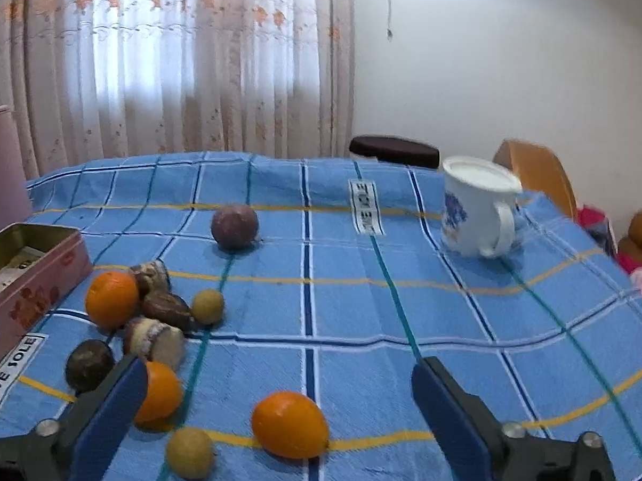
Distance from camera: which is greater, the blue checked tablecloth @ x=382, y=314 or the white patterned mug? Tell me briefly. The white patterned mug is further.
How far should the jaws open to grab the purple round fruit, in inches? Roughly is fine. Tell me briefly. Looks like 2 in.
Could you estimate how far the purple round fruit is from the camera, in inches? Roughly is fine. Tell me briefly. Roughly 13 in.
